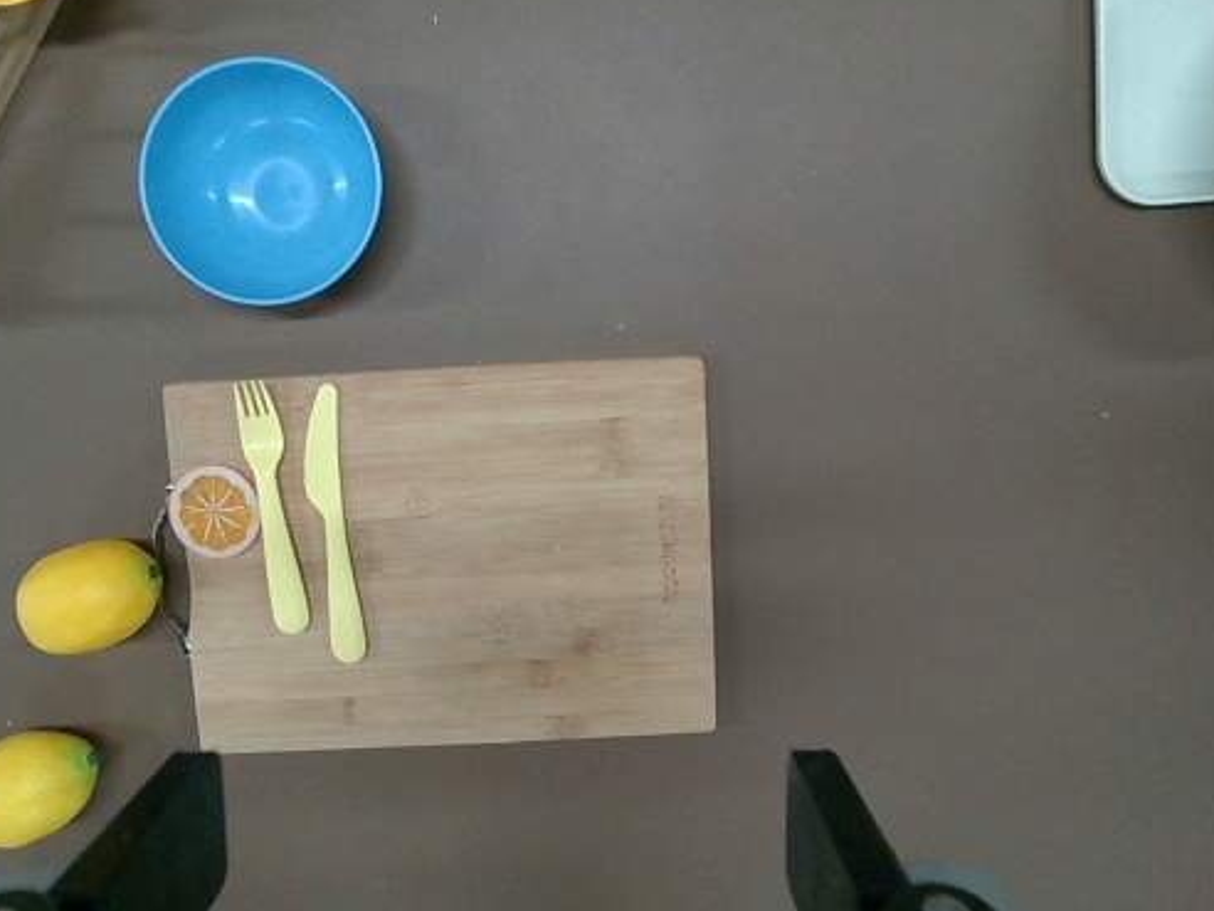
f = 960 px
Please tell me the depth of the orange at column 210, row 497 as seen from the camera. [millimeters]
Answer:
580 mm.
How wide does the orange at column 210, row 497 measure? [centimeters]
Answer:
5.5 cm.
